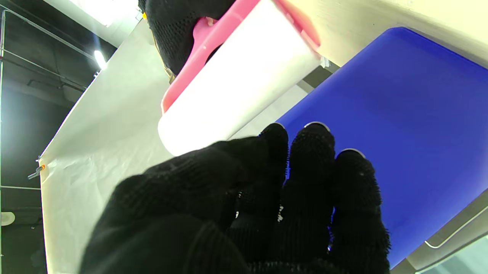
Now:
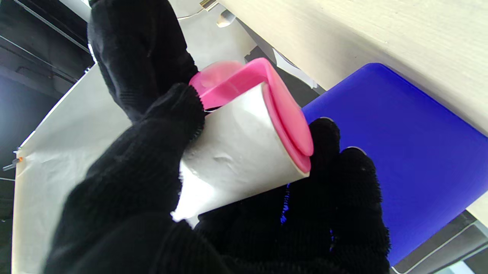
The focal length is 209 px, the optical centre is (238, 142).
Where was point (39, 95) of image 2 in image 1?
[52, 106]
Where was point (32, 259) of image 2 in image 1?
[65, 259]
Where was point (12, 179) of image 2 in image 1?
[35, 188]
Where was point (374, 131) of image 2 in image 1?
[402, 97]
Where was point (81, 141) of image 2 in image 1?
[98, 144]
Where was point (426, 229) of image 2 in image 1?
[467, 192]
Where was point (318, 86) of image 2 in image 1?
[331, 64]
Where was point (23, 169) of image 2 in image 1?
[47, 176]
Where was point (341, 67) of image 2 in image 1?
[357, 38]
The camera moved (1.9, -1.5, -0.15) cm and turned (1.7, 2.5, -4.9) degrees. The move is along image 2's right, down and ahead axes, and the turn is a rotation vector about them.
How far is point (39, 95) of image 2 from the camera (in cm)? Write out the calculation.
Same point in image 1: (52, 106)
Lens distortion: small
Corrected for the turn = (52, 106) rotated by (-1.7, -2.5, 4.9) degrees = (40, 94)
Parallax in x = 40 - 39 = 1 px, too small to triangulate
Depth ≈ 318.0 cm
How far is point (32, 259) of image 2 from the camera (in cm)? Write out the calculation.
Same point in image 1: (65, 259)
Lens distortion: too large to triangulate
Depth ≈ 69.2 cm
